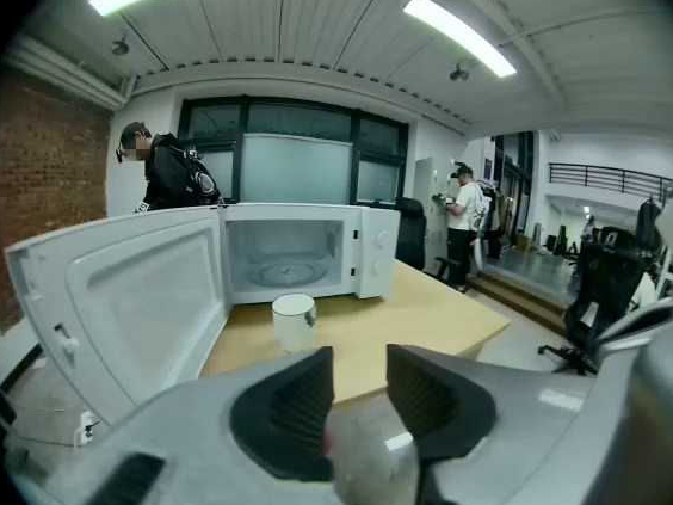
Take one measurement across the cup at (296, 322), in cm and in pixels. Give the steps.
True span ≈ 7.1 cm
Opposite edges: (273, 322), (314, 322)
Span in pixels = 314 − 273 = 41 px
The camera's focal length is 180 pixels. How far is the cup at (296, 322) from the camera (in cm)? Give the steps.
Depth = focal length × true span / span in pixels = 180 × 7.1 / 41 = 31.2 cm
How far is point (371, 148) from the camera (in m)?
2.593
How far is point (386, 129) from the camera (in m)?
2.575
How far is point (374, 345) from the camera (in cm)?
34.5
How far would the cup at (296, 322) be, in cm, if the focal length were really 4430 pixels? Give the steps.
Depth = focal length × true span / span in pixels = 4430 × 7.1 / 41 = 767.1 cm
